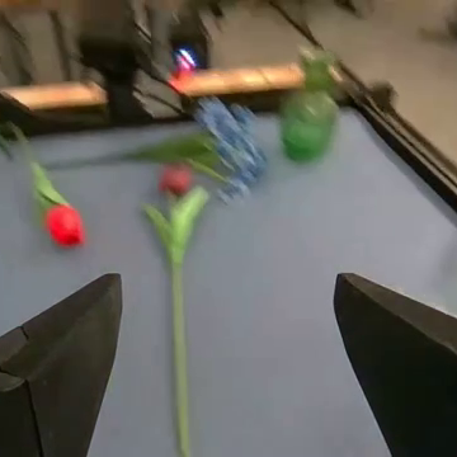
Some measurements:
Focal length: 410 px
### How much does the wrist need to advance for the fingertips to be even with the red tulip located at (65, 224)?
30.1 centimetres

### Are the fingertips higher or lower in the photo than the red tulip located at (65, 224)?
lower

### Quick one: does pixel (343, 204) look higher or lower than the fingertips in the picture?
higher

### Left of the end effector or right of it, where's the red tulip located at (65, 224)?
left

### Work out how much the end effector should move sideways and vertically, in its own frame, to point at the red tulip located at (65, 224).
left by 14.9 centimetres; down by 9.3 centimetres

